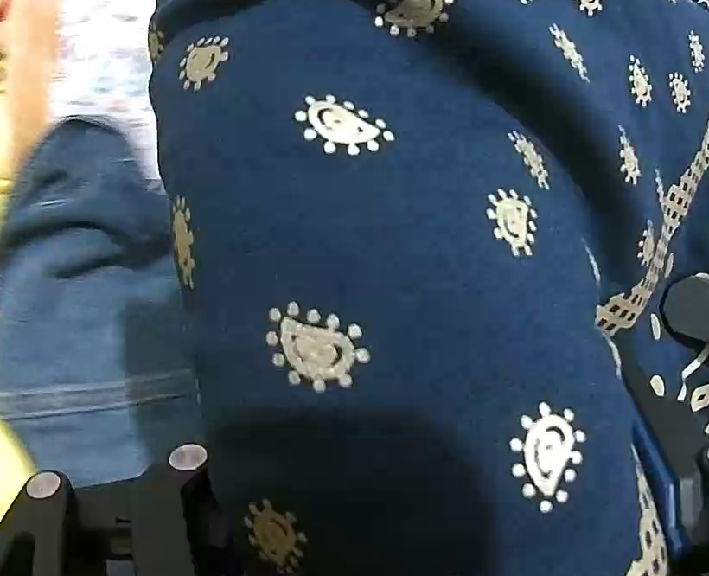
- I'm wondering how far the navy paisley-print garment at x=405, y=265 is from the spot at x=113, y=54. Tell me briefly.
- Around 30.2 centimeters, point to point.
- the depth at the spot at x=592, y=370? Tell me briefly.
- About 6.6 centimeters.
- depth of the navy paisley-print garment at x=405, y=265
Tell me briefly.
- Close to 6.3 centimeters.
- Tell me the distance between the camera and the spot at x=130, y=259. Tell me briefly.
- I'd estimate 28.8 centimeters.
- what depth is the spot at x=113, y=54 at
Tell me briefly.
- The spot at x=113, y=54 sits about 28.2 centimeters away.
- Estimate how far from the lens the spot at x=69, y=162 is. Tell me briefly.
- Its depth is about 25.1 centimeters.
